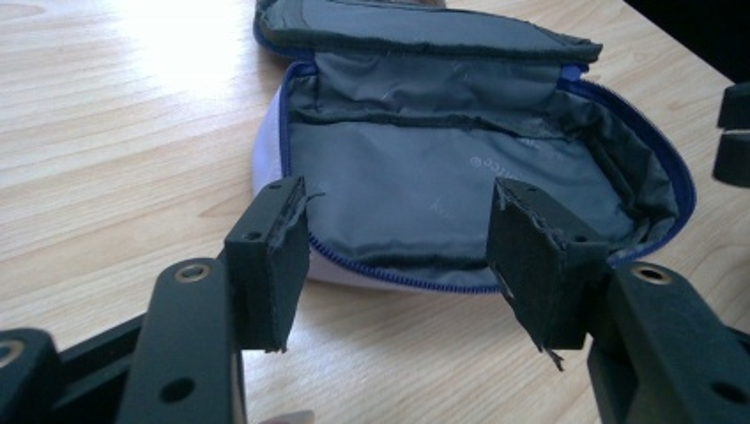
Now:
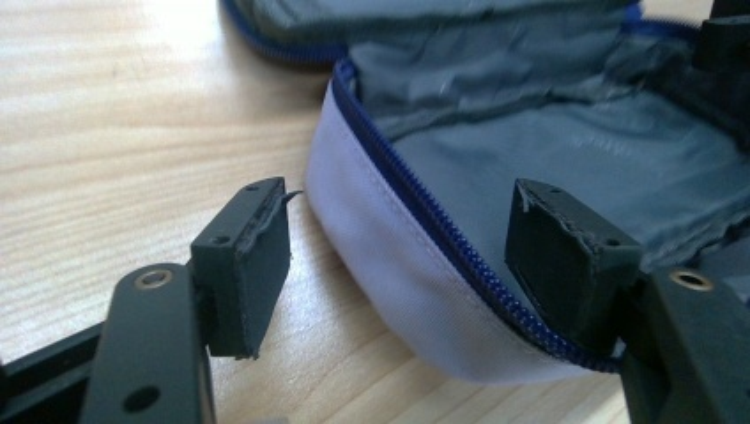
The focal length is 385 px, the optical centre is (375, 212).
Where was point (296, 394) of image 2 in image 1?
out of view
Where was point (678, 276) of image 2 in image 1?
on the gripper
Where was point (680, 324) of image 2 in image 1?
on the gripper
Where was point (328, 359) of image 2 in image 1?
out of view
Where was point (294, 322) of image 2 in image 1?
out of view
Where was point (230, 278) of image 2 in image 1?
on the gripper
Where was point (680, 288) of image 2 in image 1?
on the gripper
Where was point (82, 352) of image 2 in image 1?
on the gripper
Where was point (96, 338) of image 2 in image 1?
on the gripper
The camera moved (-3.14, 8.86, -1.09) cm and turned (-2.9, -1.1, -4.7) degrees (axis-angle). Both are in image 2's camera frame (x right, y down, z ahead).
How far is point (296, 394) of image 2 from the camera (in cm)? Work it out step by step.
Match in image 1: out of view, so can't triangulate
Estimated depth ≈ 11.1 cm
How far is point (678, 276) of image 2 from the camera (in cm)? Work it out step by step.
Match in image 1: it moves with the camera, so can't triangulate
Estimated depth ≈ 7.0 cm
